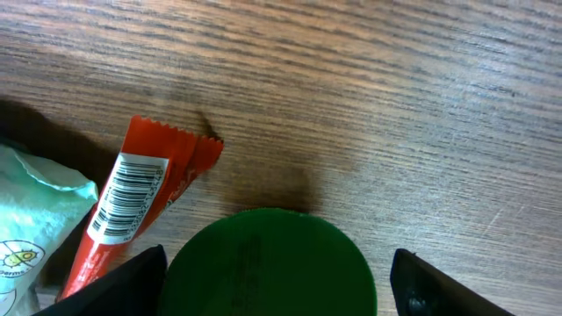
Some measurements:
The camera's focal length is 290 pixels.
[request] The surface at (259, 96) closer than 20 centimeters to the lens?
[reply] yes
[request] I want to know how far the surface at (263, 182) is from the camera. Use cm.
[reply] 11.0
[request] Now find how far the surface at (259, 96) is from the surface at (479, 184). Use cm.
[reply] 9.5
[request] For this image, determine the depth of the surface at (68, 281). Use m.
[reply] 0.098
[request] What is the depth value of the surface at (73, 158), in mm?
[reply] 103
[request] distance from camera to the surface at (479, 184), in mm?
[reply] 114
